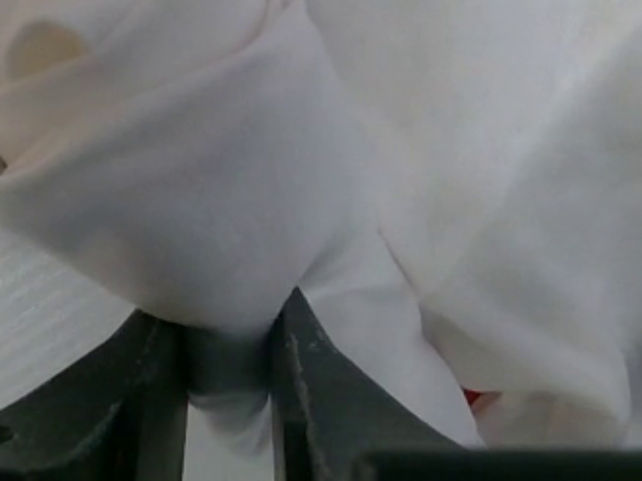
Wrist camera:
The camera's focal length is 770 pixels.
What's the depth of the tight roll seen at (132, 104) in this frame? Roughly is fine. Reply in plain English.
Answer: From the viewpoint of this photo, the tight roll seen at (132, 104) is 12 centimetres away.
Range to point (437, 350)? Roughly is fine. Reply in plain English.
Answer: The range from the camera to point (437, 350) is 20 centimetres.
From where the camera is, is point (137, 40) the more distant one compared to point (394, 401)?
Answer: Yes
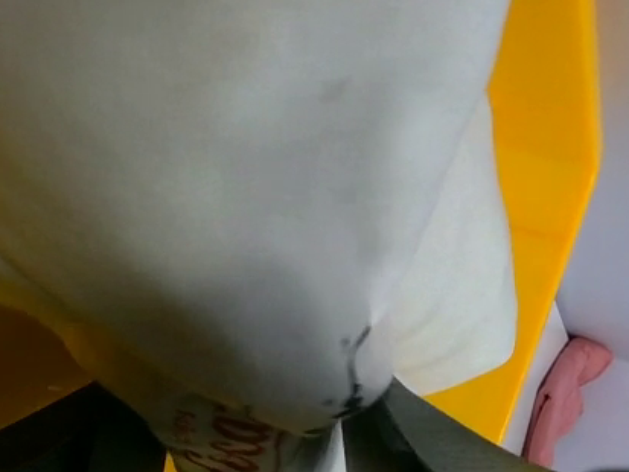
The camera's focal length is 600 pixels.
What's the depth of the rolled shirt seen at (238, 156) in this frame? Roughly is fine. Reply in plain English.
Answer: From the viewpoint of this photo, the rolled shirt seen at (238, 156) is 9 centimetres away.
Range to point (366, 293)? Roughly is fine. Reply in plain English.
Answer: The range from the camera to point (366, 293) is 10 centimetres.
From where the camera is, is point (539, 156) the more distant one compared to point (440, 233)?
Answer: Yes
